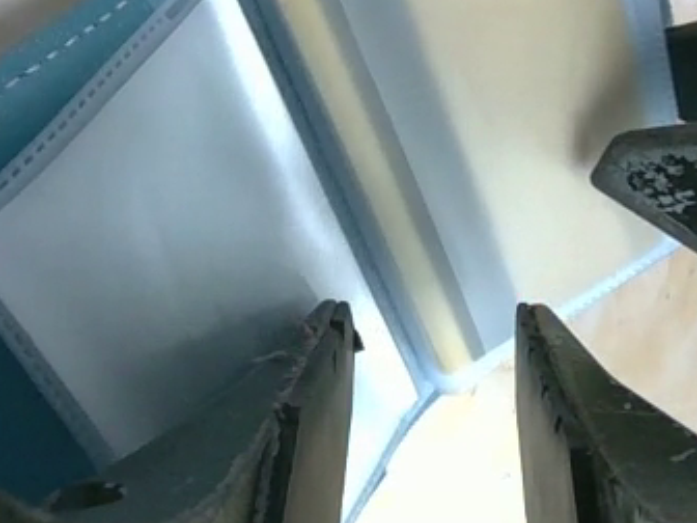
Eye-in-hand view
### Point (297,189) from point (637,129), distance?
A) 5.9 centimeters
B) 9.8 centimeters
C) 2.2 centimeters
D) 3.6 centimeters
A

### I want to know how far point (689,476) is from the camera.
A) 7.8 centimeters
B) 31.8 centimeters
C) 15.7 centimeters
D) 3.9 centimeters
A

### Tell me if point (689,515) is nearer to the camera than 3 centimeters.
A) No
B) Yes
A

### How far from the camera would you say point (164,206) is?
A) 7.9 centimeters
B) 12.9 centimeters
B

